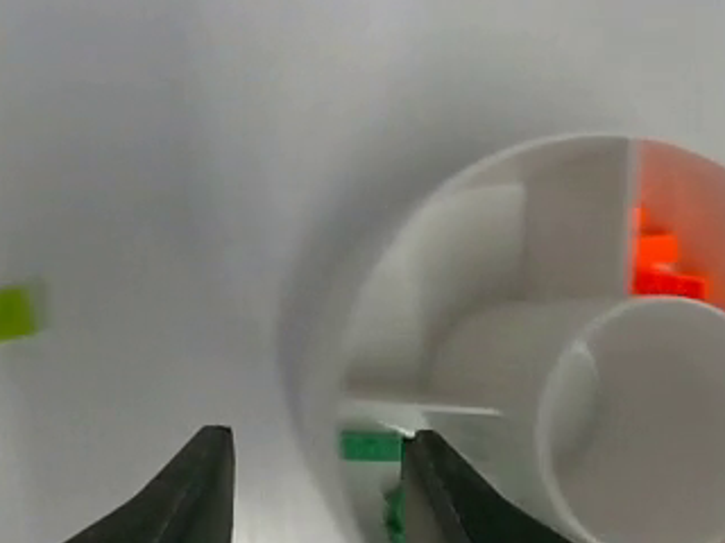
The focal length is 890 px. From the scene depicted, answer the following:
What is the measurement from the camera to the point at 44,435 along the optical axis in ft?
0.935

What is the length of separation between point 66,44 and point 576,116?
0.587 ft

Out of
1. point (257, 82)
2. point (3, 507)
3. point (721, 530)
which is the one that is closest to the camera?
point (721, 530)

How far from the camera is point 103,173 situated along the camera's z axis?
0.295 meters

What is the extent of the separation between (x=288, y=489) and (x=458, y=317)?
0.272 feet

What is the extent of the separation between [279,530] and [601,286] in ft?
0.446

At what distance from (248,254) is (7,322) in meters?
0.081

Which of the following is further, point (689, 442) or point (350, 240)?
point (350, 240)

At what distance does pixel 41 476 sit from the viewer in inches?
11.18

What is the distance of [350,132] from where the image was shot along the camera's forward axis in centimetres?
31.2

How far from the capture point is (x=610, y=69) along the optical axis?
333mm

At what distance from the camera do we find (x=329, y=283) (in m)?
0.307

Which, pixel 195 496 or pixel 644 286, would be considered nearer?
pixel 195 496

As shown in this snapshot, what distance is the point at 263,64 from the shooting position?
307 mm

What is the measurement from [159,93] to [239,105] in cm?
2.7

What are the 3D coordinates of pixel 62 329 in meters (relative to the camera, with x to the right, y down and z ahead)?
(-0.099, 0.019, 0.289)

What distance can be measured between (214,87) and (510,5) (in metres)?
0.111

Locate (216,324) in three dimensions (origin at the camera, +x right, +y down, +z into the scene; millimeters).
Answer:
(-49, 18, 299)

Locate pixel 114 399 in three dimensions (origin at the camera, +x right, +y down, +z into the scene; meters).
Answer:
(-0.082, 0.042, 0.290)

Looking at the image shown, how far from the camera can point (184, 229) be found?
29.9 cm

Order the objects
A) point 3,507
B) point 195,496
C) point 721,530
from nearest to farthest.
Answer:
point 195,496 → point 721,530 → point 3,507

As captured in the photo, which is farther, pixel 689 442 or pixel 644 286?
pixel 644 286

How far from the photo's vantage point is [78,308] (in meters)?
0.290
